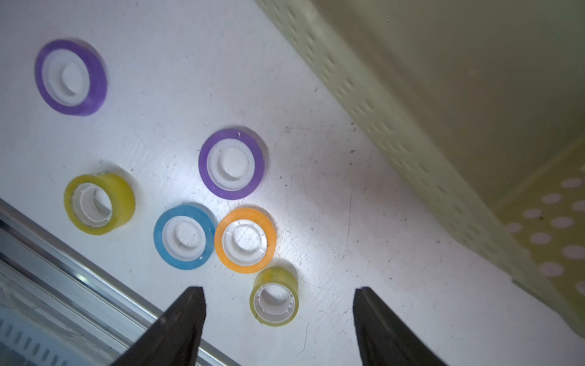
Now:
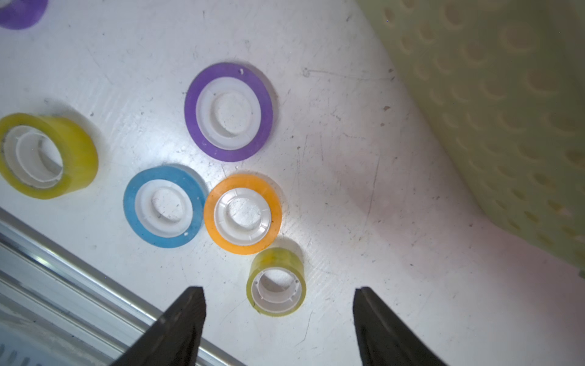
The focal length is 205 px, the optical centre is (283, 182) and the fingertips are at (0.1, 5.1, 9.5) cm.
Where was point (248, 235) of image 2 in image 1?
[249, 257]
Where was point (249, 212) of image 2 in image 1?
[250, 238]
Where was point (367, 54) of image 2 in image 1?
[333, 113]
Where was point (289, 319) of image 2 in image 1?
[288, 329]
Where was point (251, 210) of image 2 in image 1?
[251, 237]
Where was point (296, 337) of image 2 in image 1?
[296, 347]
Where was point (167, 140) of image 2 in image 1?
[186, 185]
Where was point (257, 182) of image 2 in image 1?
[255, 214]
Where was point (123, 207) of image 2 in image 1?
[153, 238]
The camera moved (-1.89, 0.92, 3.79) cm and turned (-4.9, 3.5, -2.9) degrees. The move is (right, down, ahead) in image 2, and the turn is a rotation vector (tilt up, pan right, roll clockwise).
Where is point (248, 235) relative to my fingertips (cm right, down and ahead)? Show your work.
In image 1: (249, 257)
Lens distortion: small
With the camera's turn undone = (249, 257) rotated by (4.9, -3.5, 2.9) degrees = (234, 236)
Disparity in x = 234 - 248 = -14 px
Pixels from centre = 234 - 283 = -49 px
Depth = (focal length * move right - pixels from centre * move ahead) / disparity = (205 * (-1.89) - (-49) * 3.79) / (-14) = (-387.45 - (-185.71)) / (-14) = -201.74 / (-14) = 14.4 cm
Right of the camera: about -2.5 cm
Down from the camera: about 3.4 cm
From the fingertips = (right, down, depth) - fingertips = (-2.5, 3.4, 14.4) - (0.1, 5.1, 9.5) = (-2.6, -1.7, 4.9) cm
Between the fingers? no
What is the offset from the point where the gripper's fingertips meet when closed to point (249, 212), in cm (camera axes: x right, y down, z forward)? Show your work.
In image 1: (250, 238)
Lens distortion: small
With the camera's turn undone = (250, 238) rotated by (4.9, -3.5, 2.9) degrees = (235, 218)
Disparity in x = 235 - 249 = -14 px
Pixels from centre = 235 - 283 = -48 px
Depth = (focal length * move right - pixels from centre * move ahead) / disparity = (205 * (-1.89) - (-48) * 3.79) / (-14) = (-387.45 - (-181.92)) / (-14) = -205.53 / (-14) = 14.7 cm
Right of the camera: about -2.4 cm
Down from the camera: about 1.9 cm
From the fingertips = (right, down, depth) - fingertips = (-2.4, 1.9, 14.7) - (0.1, 5.1, 9.5) = (-2.5, -3.2, 5.2) cm
Between the fingers? no
